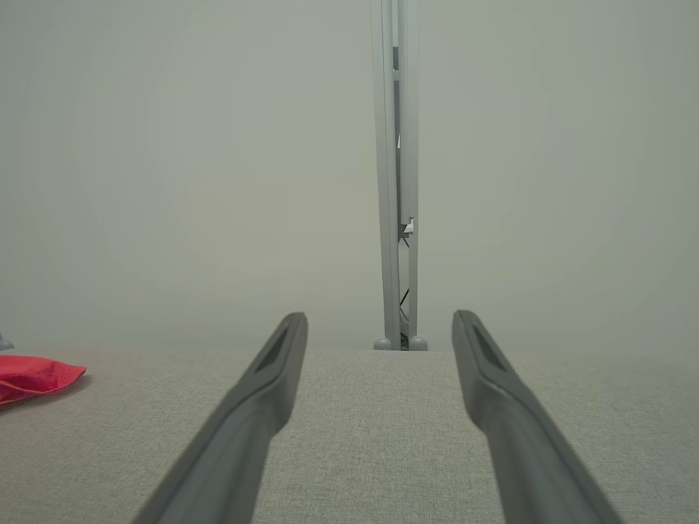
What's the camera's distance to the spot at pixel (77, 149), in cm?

Close to 74.2 cm.

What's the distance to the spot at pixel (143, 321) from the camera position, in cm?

Around 83.1 cm.

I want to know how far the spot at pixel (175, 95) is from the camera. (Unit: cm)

Approximately 68.7 cm.

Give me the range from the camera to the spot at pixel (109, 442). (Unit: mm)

The spot at pixel (109, 442) sits about 327 mm away.

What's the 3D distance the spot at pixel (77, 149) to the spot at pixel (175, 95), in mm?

About 244 mm apart.

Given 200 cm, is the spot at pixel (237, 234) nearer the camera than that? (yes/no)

yes

